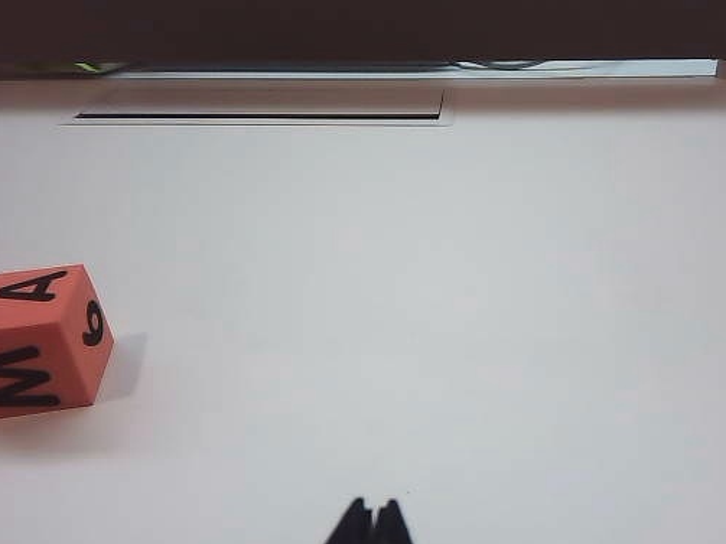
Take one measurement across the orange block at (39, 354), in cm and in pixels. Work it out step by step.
Physical size ≈ 6.8 cm
Endpoints: (30, 270), (46, 412)
Apparent size = √((46 − 30)² + (412 − 270)²) = 143 px
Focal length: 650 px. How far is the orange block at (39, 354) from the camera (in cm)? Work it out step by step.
Distance from the camera = focal length × physical size ÷ apparent size = 650 × 6.8 ÷ 143 = 30.9 cm
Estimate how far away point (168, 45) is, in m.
0.730
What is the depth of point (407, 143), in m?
0.580
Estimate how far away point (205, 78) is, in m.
0.765
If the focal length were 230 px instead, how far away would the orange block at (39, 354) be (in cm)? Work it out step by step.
Distance from the camera = focal length × physical size ÷ apparent size = 230 × 6.8 ÷ 143 = 10.9 cm
